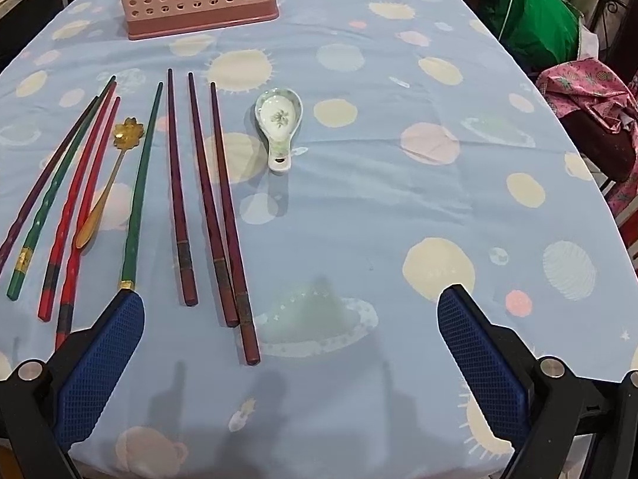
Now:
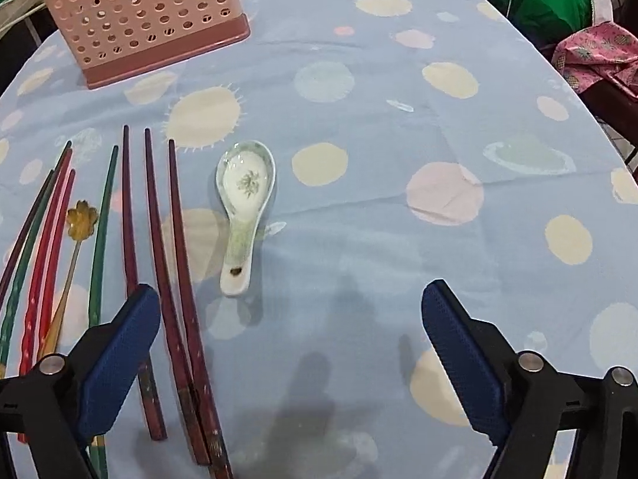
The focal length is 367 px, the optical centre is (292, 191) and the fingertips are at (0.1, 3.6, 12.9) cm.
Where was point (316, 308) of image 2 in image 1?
[331, 207]
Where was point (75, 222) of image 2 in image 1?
[124, 133]
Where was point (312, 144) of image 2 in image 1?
[329, 98]
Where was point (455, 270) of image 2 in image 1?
[437, 194]
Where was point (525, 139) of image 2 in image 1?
[496, 119]
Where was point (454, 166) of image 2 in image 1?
[438, 126]
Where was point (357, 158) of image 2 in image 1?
[364, 112]
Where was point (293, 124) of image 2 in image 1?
[315, 83]
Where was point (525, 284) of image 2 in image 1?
[490, 213]
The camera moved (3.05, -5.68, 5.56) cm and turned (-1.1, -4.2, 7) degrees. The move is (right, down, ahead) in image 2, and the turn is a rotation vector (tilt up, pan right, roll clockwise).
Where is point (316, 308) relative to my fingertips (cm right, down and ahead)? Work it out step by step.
Match in image 1: (331, 207)
Lens distortion: small
Without the rotation = (331, 207) rotated by (1.1, 4.2, -7) degrees = (360, 194)
Parallax in y = 194 - 308 = -114 px
Pixels from centre = 194 - 191 = 3 px
Depth = (focal length * move down - pixels from centre * move ahead) / parallax = (367 * (-5.68) - 3 * 5.56) / (-114) = (-2084.56 - 16.68) / (-114) = -2101.24 / (-114) = 18.4 cm
Right of the camera: about 1.3 cm
Down from the camera: about 6.1 cm
Offset = (right, down, depth) - fingertips = (1.3, 6.1, 18.4) - (0.1, 3.6, 12.9) = (1.2, 2.5, 5.5) cm
Would closing now pinch that exact spot? no
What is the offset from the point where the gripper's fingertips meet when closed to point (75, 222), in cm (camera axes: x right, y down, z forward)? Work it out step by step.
Match in image 1: (124, 133)
Lens distortion: too large to triangulate
Estimated depth: about 22.1 cm
Right of the camera: about -15.0 cm
Down from the camera: about 2.2 cm
Offset = (right, down, depth) - fingertips = (-15.0, 2.2, 22.1) - (0.1, 3.6, 12.9) = (-15.1, -1.4, 9.2) cm
Would closing now pinch that exact spot? no
